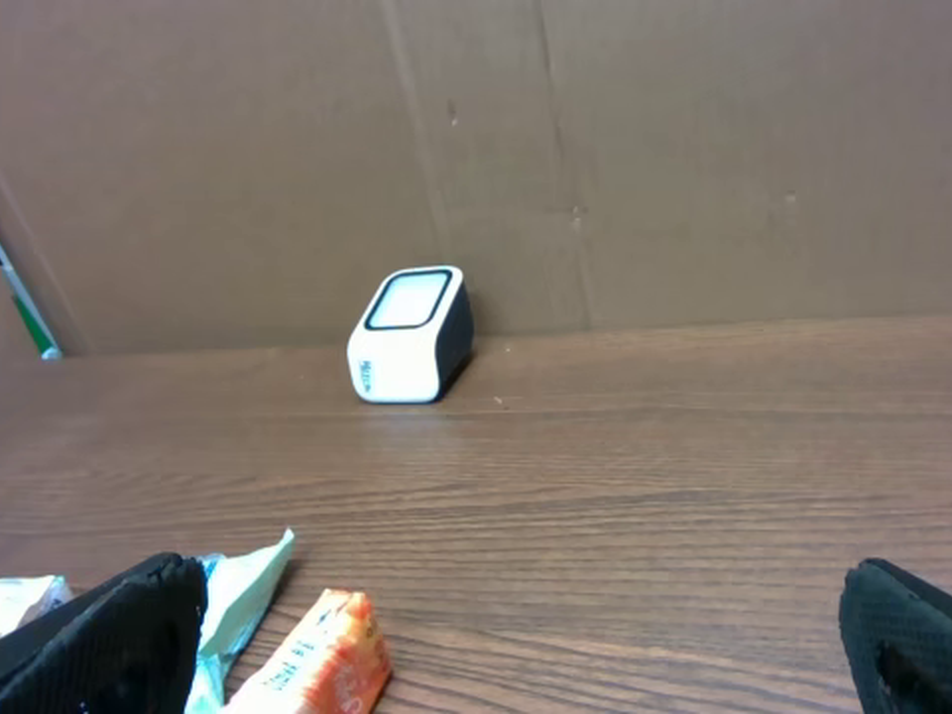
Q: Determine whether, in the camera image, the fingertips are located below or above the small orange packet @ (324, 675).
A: above
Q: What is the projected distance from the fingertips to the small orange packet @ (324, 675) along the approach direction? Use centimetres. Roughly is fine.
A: ~11 centimetres
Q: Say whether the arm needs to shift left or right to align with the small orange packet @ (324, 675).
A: left
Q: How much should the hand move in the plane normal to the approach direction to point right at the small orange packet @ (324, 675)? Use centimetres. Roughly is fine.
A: 9 centimetres to the left, 16 centimetres down
